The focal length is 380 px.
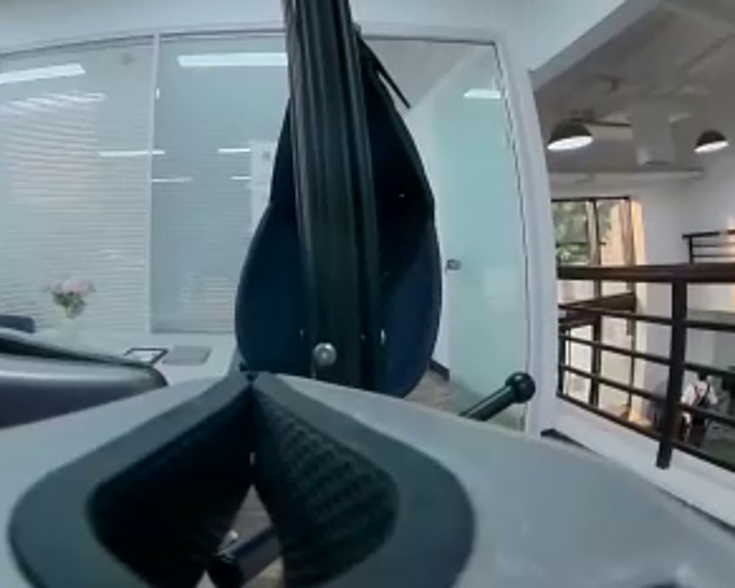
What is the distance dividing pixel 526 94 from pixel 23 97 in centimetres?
301.0

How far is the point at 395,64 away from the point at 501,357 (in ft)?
6.309

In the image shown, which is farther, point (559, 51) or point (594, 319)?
point (594, 319)

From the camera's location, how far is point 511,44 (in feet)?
6.701

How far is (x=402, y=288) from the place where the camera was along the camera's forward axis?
0.269 m

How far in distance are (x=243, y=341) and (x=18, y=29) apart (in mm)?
2733

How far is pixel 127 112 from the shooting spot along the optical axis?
157.0 cm

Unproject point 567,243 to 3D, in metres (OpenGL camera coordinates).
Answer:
(2.301, 0.487, -4.394)

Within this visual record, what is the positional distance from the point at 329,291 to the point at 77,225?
201.1 centimetres

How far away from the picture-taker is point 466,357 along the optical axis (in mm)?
2976

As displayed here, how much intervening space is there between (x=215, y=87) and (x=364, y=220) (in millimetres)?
1927

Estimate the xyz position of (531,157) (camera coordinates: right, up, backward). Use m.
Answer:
(0.969, 0.727, -2.119)

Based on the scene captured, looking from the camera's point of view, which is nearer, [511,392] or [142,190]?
[511,392]

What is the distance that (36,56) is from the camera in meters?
1.364

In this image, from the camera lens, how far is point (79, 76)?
1463 mm

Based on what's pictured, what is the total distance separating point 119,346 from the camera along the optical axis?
1444 millimetres

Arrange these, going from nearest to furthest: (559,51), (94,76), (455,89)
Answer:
(94,76)
(559,51)
(455,89)

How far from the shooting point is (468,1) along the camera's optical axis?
1.947 metres

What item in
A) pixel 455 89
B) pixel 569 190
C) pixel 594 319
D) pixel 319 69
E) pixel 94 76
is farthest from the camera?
pixel 569 190

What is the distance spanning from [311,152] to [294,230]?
2.66 inches

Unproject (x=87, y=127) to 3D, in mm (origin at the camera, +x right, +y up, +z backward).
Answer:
(-1471, 844, -1520)

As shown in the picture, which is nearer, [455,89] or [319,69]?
[319,69]

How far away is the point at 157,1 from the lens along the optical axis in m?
1.506
